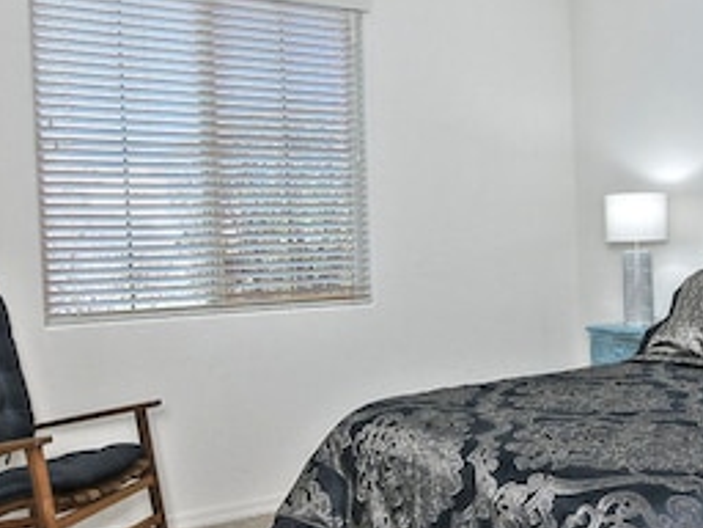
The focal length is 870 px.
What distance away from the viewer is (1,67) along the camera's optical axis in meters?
3.45

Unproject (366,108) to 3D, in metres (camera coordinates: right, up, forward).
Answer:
(0.08, 0.73, 4.10)

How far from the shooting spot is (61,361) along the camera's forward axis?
3.53m

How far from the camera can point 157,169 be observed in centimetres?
370

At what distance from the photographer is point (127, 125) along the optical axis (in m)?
3.65

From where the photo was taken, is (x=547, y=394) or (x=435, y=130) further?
(x=435, y=130)

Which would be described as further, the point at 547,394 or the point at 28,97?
the point at 28,97

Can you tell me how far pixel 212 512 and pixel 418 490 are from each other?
1.77 m

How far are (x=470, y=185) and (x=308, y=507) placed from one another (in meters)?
2.17

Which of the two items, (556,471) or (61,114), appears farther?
(61,114)

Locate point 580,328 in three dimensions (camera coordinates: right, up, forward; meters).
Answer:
(1.27, -0.36, 4.66)

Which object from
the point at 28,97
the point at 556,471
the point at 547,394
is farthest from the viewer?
the point at 28,97

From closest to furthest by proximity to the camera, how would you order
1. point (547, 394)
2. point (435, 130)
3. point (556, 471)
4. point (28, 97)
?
point (556, 471) → point (547, 394) → point (28, 97) → point (435, 130)

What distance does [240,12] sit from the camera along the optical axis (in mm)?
3868

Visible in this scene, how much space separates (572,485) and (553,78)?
10.6 ft

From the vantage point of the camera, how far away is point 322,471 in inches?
106

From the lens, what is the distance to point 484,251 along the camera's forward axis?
4411 millimetres

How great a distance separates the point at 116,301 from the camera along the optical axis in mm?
3648

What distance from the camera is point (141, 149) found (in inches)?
145

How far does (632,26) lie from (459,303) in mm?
1647

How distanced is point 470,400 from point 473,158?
2028 millimetres

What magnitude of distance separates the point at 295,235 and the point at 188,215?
0.49 meters

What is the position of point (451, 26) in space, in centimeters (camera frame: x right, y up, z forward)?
(51, 119, 432)
